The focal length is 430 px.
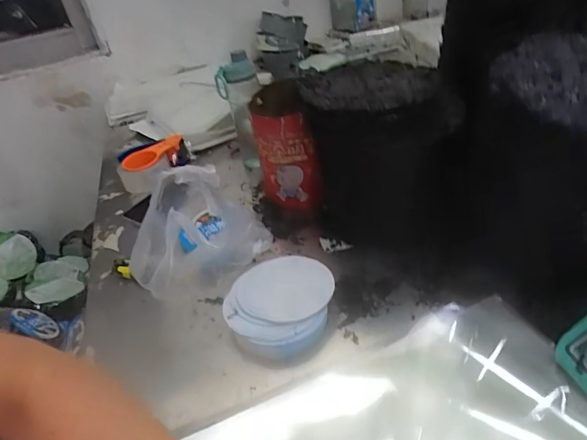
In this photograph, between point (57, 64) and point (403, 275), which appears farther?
point (57, 64)

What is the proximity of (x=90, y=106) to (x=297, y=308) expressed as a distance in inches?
48.90

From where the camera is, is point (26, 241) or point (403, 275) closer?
point (403, 275)

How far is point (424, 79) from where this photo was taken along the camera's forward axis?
0.62 meters

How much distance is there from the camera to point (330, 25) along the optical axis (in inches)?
63.81

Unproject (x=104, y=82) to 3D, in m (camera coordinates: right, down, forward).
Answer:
(-0.622, -0.451, 1.418)

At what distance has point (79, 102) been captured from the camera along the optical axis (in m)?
1.45

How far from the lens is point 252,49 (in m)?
1.43

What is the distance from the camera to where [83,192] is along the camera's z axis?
1.59 metres

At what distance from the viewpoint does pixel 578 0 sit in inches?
24.02

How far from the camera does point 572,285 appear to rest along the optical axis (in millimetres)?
556

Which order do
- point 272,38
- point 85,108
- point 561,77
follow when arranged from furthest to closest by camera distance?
1. point 85,108
2. point 272,38
3. point 561,77

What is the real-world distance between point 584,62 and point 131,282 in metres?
0.66

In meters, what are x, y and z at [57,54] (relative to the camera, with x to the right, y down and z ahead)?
(-0.753, -0.526, 1.372)

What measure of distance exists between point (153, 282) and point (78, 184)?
3.929ft

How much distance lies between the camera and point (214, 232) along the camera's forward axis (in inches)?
28.56

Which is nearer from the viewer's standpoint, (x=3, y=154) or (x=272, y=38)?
(x=272, y=38)

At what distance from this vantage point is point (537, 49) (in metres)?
0.47

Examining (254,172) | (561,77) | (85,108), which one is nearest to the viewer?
(561,77)

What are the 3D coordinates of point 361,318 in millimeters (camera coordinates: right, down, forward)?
(89, 127, 564)

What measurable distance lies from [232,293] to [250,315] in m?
0.05

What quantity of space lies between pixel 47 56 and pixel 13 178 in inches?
17.41

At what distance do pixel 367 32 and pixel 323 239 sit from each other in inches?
43.16
